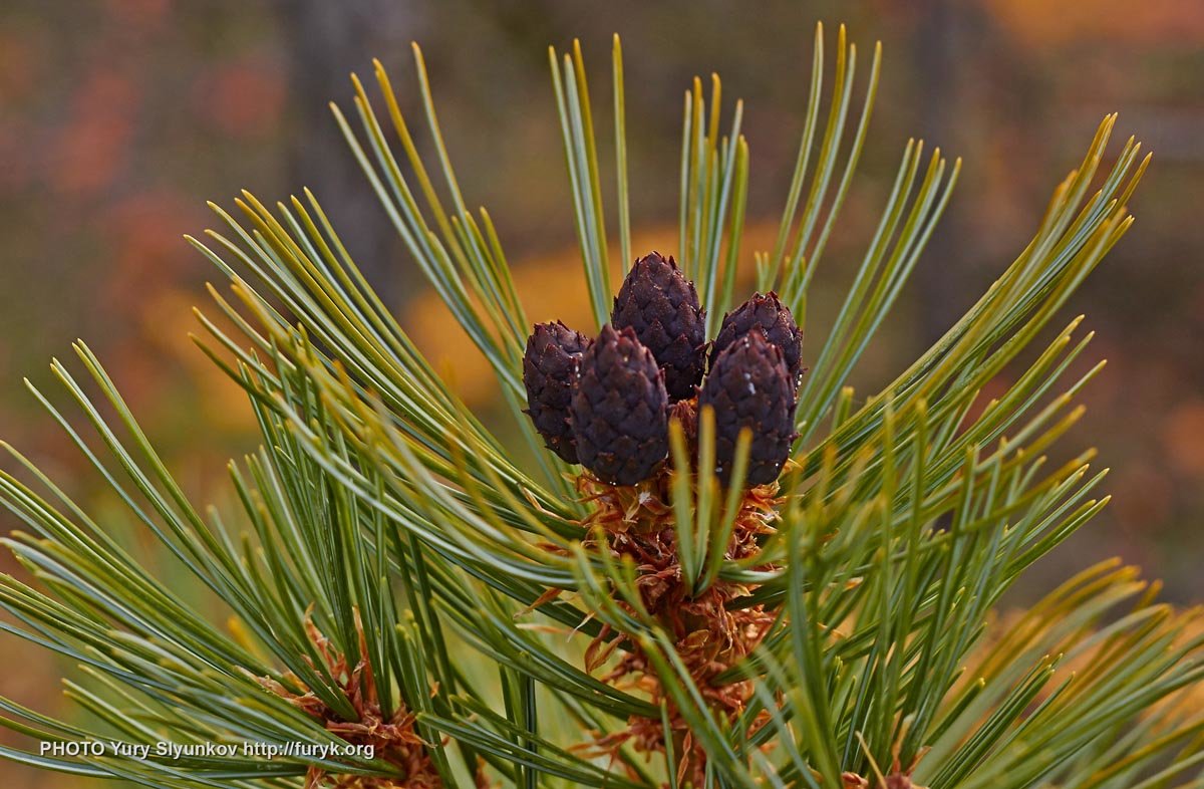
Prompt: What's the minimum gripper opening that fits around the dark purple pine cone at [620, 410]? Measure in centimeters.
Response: Around 1.5 cm across.

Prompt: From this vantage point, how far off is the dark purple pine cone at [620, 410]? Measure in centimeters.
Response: 22.8 cm from the camera.

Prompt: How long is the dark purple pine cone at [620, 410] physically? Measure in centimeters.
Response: That's around 2.4 cm.

